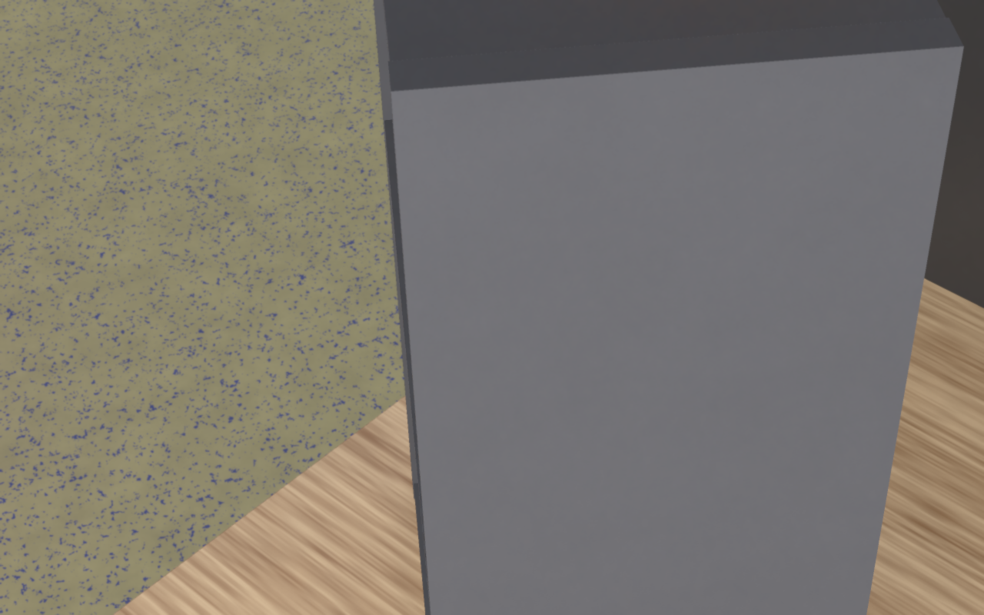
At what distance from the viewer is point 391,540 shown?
1.084 metres

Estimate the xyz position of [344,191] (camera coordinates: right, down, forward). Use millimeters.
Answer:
(-222, -174, 2786)

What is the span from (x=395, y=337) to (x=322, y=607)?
150.1cm

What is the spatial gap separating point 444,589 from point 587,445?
0.257 ft

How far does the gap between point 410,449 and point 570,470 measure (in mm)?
504

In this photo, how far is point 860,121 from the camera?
0.500 metres

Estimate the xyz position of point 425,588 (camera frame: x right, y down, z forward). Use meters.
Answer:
(-0.037, 0.158, 1.038)

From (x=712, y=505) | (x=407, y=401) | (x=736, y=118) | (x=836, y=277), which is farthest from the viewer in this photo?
(x=407, y=401)

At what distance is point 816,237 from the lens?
1.727 feet

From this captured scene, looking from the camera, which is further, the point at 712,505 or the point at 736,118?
the point at 712,505

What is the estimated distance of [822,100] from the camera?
49.4 centimetres

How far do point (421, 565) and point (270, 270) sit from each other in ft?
5.378

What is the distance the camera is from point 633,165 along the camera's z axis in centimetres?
50.3

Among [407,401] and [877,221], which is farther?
[407,401]

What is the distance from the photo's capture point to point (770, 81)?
489mm

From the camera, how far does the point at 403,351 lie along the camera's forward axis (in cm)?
102.6

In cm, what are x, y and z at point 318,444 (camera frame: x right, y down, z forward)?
(-22.5, 17.8, 239.3)

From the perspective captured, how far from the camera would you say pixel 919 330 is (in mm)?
1206

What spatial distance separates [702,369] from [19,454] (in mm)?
1964

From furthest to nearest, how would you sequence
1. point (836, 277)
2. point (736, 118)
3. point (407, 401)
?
point (407, 401) > point (836, 277) > point (736, 118)

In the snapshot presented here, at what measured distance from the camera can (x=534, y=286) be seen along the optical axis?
1.733 ft

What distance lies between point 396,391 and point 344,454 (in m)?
1.327
